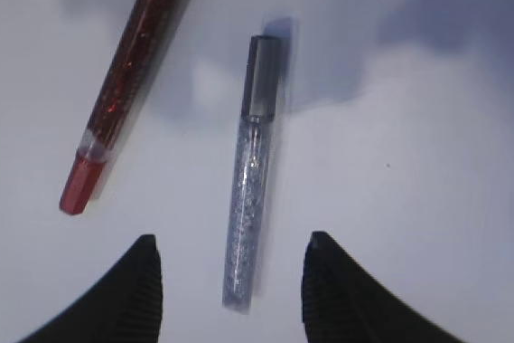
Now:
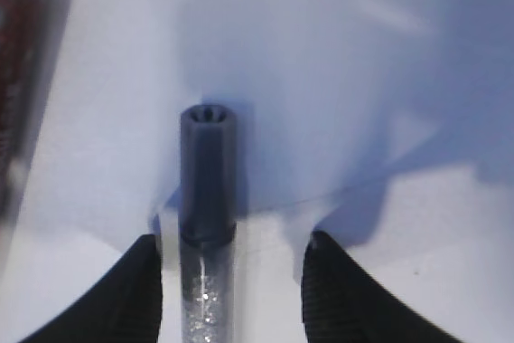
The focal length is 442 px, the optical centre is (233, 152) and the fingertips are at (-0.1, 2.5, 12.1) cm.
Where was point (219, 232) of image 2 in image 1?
[264, 114]
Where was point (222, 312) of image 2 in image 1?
[259, 174]
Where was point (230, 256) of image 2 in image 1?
[270, 132]
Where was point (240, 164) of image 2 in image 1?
[282, 76]
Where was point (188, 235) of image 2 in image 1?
[245, 114]
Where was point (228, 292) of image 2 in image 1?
[265, 159]
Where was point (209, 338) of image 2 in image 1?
[249, 193]
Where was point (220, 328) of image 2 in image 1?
[257, 186]
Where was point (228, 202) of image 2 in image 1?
[272, 95]
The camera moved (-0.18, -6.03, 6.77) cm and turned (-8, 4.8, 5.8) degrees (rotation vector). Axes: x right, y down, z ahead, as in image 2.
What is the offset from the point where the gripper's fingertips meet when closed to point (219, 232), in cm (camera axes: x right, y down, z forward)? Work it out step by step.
In image 1: (264, 114)
Lens distortion: small
With the camera's turn undone = (264, 114) rotated by (8, -4.8, -5.8) degrees = (220, 50)
Parallax in y = 50 - 232 = -182 px
Pixels from centre = 50 - 152 = -102 px
Depth = (focal length × move down - pixels from centre × move ahead) / parallax = (442 × (-6.03) - (-102) × 6.77) / (-182) = (-2665.26 - (-690.54)) / (-182) = -1974.72 / (-182) = 10.9 cm
Right of the camera = (x - centre x) × depth / focal length = (219 - 233) × 10.9 / 442 = -0.3 cm
Down from the camera = (y - centre y) × depth / focal length = (232 - 152) × 10.9 / 442 = 2.0 cm
From the fingertips = (right, down, depth) - fingertips = (-0.3, 2.0, 10.9) - (-0.1, 2.5, 12.1) = (-0.2, -0.5, -1.2) cm
Between the fingers? maybe
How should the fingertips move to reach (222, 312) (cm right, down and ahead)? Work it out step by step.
In image 1: (259, 174)
Lens distortion: small
With the camera's turn undone = (259, 174) rotated by (8, -4.8, -5.8) degrees = (221, 111)
Parallax in y = 111 - 312 = -201 px
Pixels from centre = 111 - 152 = -41 px
Depth = (focal length × move down - pixels from centre × move ahead) / parallax = (442 × (-6.03) - (-41) × 6.77) / (-201) = (-2665.26 - (-277.57)) / (-201) = -2387.69 / (-201) = 11.9 cm
Right of the camera = (x - centre x) × depth / focal length = (222 - 233) × 11.9 / 442 = -0.3 cm
Down from the camera = (y - centre y) × depth / focal length = (312 - 152) × 11.9 / 442 = 4.3 cm
From the fingertips = (right, down, depth) - fingertips = (-0.3, 4.3, 11.9) - (-0.1, 2.5, 12.1) = (-0.2, 1.8, -0.2) cm
Between the fingers? maybe
